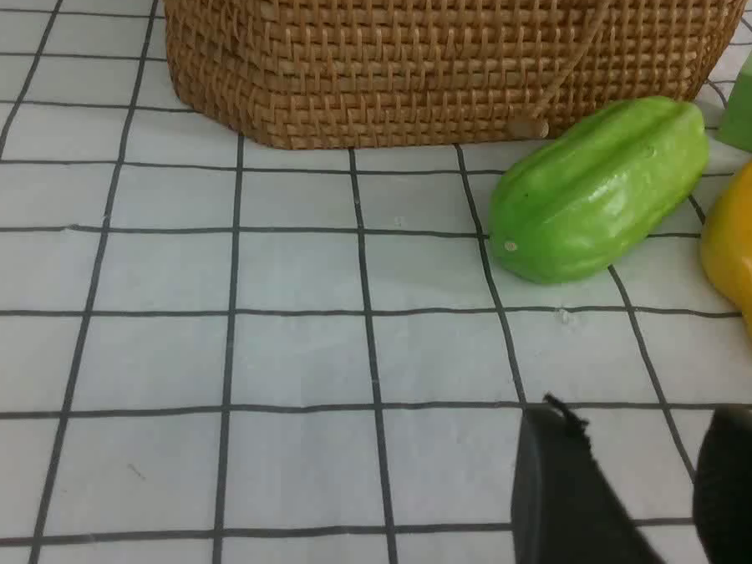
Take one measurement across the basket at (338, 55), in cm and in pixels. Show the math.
Physical size: about 24.4 cm
Opposite edges: (167, 55), (719, 55)
Size in pixels = 719 - 167 = 552 px
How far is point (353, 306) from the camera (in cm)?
26.8
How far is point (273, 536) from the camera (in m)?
0.207
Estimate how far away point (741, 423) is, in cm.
10.7
